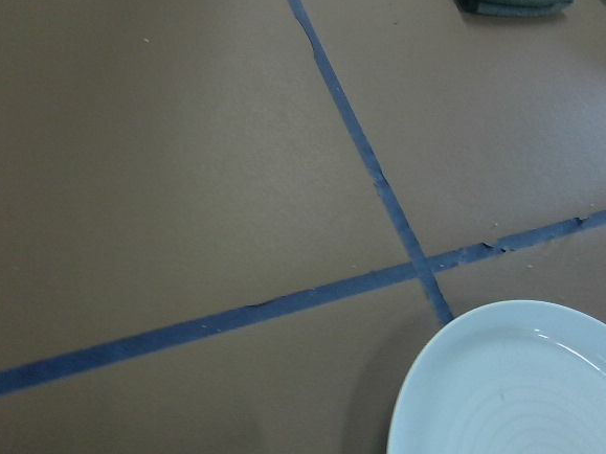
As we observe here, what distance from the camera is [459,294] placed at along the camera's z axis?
33.1cm

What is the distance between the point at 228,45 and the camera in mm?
372

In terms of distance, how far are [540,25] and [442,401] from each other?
35.7 cm

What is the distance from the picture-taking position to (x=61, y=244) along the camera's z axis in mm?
271

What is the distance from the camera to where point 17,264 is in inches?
10.30

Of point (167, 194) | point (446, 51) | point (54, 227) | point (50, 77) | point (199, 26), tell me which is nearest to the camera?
point (54, 227)

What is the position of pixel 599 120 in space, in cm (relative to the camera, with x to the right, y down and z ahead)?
(24.3, -8.7, 40.2)

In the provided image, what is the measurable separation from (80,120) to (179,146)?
6.6 centimetres

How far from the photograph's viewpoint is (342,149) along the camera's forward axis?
342 mm

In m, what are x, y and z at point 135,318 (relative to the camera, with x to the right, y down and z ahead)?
(-0.089, 0.049, 0.257)

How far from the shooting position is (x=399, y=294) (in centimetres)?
30.2

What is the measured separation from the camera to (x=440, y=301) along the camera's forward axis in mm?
309

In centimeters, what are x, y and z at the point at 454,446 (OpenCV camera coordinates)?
(8.2, 11.8, 26.2)

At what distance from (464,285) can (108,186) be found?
24.1 centimetres

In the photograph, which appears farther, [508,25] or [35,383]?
[508,25]

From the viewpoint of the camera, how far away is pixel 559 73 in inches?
16.61

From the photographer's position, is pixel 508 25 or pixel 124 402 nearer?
pixel 124 402

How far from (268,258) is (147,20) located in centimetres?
21.6

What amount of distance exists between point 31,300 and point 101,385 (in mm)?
59

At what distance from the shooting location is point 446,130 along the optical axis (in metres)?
0.39

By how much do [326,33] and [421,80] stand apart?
9.2 cm

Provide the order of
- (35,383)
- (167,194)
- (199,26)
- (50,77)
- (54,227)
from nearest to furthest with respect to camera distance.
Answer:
(35,383) < (54,227) < (167,194) < (50,77) < (199,26)

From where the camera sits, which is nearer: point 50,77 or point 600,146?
point 50,77
